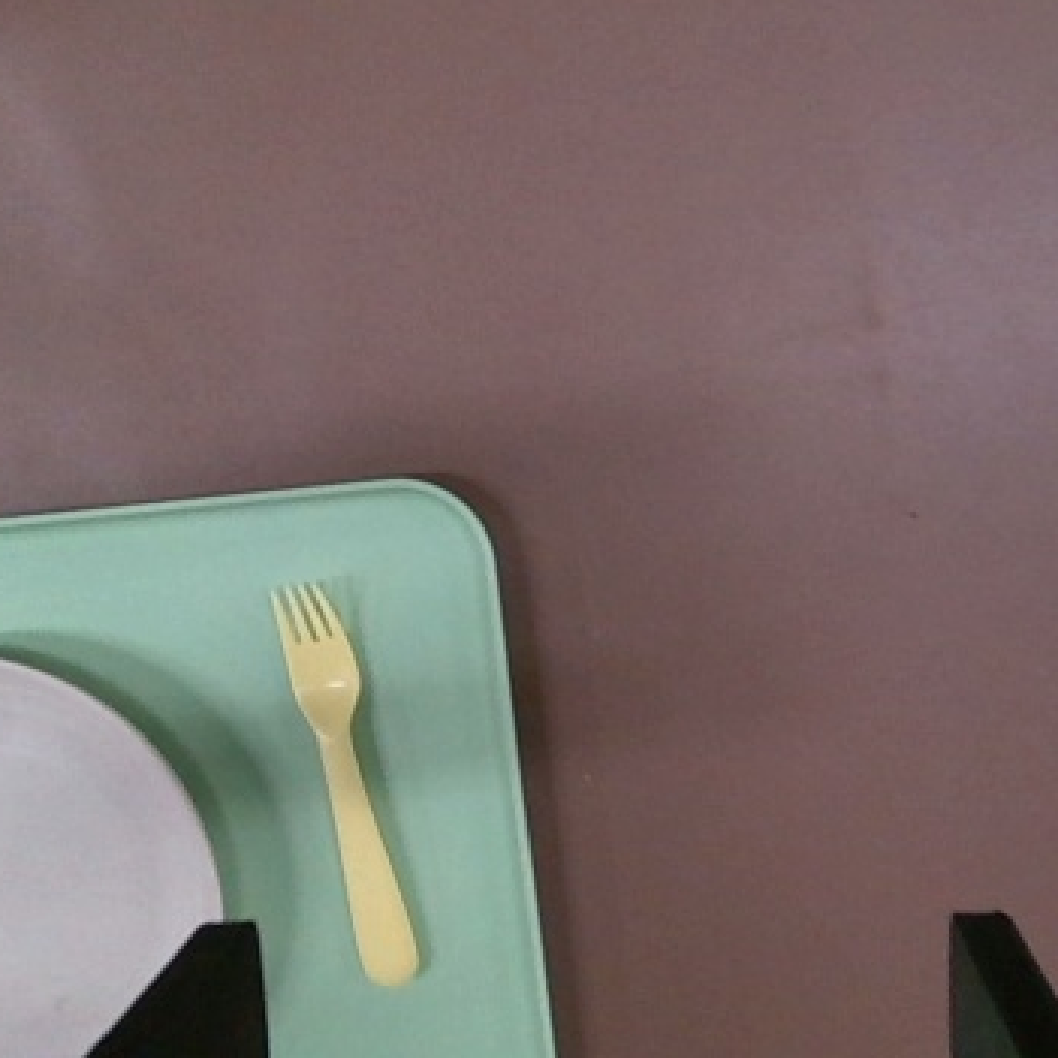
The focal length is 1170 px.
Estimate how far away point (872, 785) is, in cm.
43.9
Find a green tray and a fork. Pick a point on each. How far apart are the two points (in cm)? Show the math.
Green tray: pixel (140, 607), depth: about 43.7 cm
Fork: pixel (321, 655), depth: about 43.5 cm
Gap across the image: about 7.1 cm
Depth gap = 43.7 - 43.5 = 0.2 cm
Straight-line distance = sqrt(gap across the image^2 + depth gap^2) = sqrt(7.1^2 + 0.2^2) = 7.1 cm
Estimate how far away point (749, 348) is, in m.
0.423
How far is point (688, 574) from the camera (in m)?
0.432
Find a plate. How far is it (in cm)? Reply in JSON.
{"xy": [52, 872], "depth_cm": 44.7}
